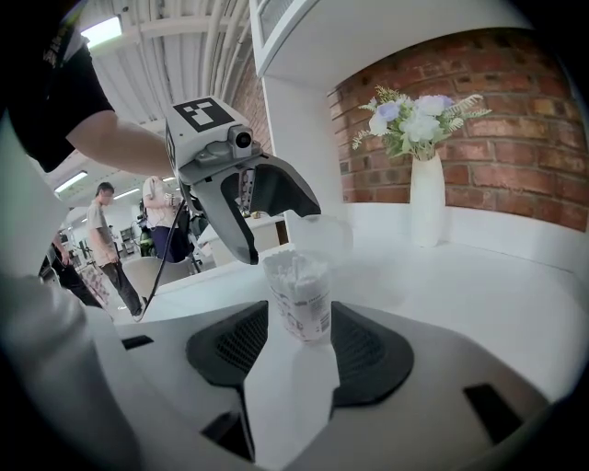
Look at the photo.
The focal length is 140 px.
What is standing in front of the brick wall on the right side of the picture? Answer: It is a white vase holding a bouquet of flowers.
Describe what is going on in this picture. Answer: A gripper in the foreground has its dark jaws on either side of a clear cup-shaped container on a white surface, while a second gripper reaches in from above by a person's arm. A white vase of flowers stands against a brick wall on the right. People are standing in a bright indoor space in the left background.
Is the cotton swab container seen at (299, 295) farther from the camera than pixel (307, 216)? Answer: Nope.
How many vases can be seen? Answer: There is one vase.
